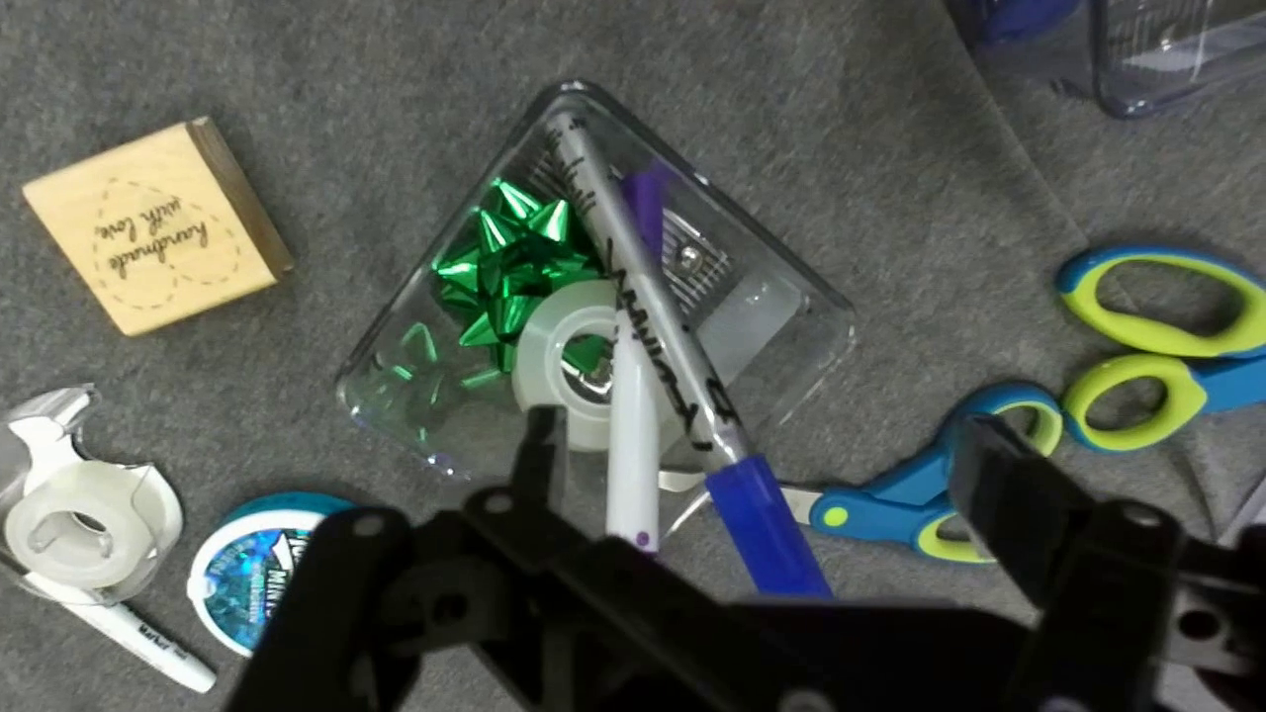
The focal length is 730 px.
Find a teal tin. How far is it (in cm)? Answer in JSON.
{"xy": [248, 578], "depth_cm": 27.5}
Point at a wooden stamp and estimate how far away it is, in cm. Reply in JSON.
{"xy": [153, 231], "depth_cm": 21.6}
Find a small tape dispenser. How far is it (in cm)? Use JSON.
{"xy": [89, 523], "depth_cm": 26.3}
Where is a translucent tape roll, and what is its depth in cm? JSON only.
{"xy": [540, 346], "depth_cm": 22.3}
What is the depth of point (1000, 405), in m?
0.279
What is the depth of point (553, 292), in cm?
22.8
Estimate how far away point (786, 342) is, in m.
0.274
